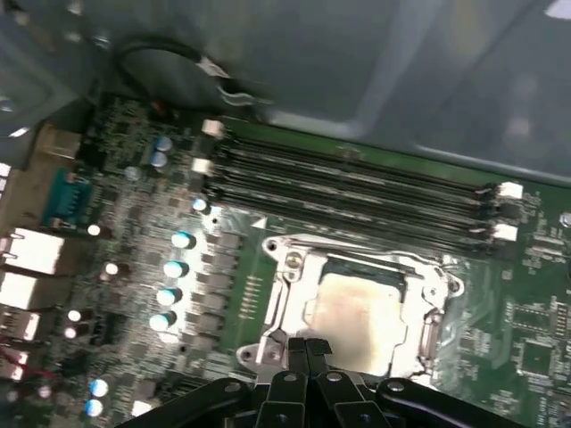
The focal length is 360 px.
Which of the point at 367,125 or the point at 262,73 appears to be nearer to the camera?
the point at 262,73

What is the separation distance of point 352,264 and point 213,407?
10.3 centimetres

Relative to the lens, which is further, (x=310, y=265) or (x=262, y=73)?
(x=310, y=265)

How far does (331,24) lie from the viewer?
11.3 centimetres

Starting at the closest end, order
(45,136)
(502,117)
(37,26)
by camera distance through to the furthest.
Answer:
(37,26) → (502,117) → (45,136)

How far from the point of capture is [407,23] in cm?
10.3

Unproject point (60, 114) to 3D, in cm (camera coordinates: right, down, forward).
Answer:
(-10.9, -5.1, 17.1)

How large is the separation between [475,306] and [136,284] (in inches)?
6.84

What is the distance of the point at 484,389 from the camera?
0.17 m

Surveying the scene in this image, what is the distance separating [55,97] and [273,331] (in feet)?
0.46

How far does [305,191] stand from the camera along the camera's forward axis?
0.19m

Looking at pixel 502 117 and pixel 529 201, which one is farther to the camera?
pixel 529 201

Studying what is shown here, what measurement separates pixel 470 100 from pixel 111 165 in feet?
0.58

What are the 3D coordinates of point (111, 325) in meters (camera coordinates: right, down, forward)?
(-0.088, 0.054, 0.178)

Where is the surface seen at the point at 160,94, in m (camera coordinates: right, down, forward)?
(-0.065, -0.065, 0.184)

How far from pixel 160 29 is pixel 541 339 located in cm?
22.4

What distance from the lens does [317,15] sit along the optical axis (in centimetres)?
11.1

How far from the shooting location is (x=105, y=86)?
19.1 centimetres

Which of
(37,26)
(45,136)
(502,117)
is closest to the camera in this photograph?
(37,26)

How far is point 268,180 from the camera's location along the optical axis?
18.7cm

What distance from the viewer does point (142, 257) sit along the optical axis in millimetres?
185

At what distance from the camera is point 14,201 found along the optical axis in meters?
0.16

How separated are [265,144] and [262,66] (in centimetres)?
4.8
